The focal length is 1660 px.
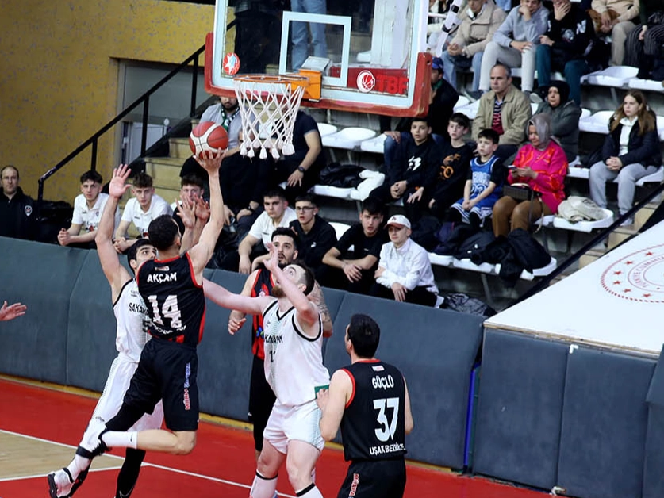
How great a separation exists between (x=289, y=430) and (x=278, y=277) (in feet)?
4.35

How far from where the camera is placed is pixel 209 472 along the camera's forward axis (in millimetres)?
14555

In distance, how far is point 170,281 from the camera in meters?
11.3

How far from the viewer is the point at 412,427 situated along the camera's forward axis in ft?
32.9

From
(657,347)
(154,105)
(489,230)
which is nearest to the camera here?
(657,347)

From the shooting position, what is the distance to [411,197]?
17.7 metres

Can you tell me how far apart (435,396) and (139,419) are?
430 centimetres

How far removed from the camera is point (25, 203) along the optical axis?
63.4ft

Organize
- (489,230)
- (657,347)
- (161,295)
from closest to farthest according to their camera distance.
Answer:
(161,295)
(657,347)
(489,230)

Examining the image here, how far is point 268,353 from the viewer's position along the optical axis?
38.1 ft

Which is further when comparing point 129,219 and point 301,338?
point 129,219

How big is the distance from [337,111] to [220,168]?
2416mm

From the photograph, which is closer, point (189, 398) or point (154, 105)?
point (189, 398)

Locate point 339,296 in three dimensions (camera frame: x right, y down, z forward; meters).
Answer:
(0.08, 0.46, 16.10)

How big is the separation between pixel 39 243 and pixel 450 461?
18.9 feet

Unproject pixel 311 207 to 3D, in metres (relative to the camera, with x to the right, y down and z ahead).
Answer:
(-0.21, -0.41, 16.52)

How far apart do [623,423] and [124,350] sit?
4.71 meters

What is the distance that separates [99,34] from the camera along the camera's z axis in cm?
2311

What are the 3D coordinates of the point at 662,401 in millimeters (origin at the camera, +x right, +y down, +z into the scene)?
(2762, 1281, 14039)

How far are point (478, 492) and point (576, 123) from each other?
525 centimetres

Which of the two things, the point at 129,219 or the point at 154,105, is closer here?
the point at 129,219

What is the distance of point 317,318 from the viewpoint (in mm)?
11182

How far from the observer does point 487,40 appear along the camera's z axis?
19994mm
